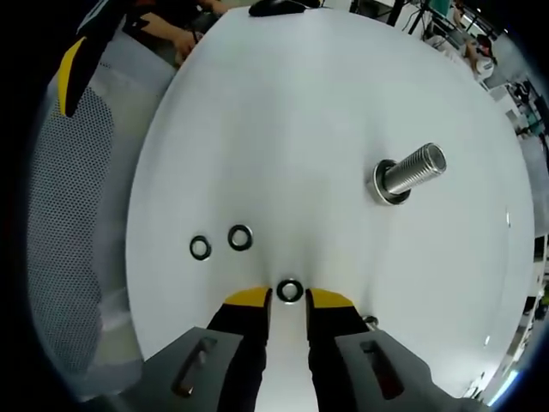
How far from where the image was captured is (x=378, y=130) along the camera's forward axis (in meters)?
0.142

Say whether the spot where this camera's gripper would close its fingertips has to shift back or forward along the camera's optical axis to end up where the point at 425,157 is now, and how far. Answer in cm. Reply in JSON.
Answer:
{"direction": "back", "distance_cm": 5.5}

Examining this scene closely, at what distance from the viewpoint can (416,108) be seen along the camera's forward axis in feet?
0.488

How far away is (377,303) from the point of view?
0.118 m

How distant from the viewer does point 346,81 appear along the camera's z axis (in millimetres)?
153

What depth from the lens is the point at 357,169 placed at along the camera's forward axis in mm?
136

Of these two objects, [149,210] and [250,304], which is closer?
[250,304]

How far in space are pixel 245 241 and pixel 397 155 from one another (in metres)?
0.152

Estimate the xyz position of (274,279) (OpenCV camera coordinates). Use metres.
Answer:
(-0.004, 0.050, 0.124)

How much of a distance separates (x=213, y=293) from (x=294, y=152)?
0.415 ft

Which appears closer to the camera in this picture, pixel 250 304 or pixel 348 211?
pixel 250 304

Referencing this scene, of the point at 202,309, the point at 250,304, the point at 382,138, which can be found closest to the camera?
the point at 250,304

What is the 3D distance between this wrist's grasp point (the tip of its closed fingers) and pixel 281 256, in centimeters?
2.9

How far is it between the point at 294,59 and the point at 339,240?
7.94 inches

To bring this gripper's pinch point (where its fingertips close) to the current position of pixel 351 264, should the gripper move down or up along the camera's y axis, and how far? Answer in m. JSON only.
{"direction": "up", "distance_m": 0.021}

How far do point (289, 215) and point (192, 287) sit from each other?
0.096m

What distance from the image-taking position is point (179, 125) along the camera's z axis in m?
0.147

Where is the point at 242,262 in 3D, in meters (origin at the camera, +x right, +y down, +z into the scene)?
(-0.028, 0.038, 0.126)

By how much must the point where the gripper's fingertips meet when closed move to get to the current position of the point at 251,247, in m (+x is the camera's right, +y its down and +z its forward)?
(-0.025, -0.034, 0.002)

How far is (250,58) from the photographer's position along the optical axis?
6.34 inches

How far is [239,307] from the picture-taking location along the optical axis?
7.9cm

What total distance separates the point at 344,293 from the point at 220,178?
0.129 metres

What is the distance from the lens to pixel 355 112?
145mm

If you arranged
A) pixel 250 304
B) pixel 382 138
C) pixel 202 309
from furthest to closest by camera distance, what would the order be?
1. pixel 382 138
2. pixel 202 309
3. pixel 250 304

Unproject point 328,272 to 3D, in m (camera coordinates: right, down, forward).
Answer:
(0.035, 0.046, 0.124)

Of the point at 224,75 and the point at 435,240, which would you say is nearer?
the point at 435,240

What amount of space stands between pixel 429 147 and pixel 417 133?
111mm
